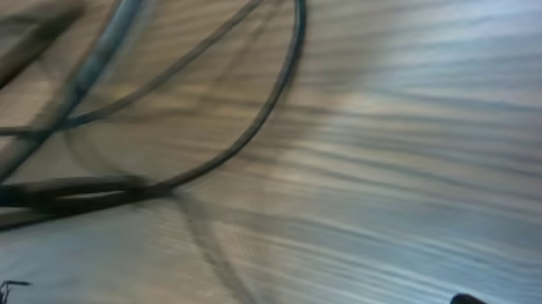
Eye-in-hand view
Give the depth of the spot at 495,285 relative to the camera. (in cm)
About 21.1 cm.

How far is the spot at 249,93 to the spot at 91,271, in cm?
About 21.4 cm.

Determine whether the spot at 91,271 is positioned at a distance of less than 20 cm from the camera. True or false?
False.

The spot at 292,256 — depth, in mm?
About 260 mm.

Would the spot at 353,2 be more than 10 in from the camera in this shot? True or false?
False.

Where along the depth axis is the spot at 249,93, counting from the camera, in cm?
About 25.5 cm.

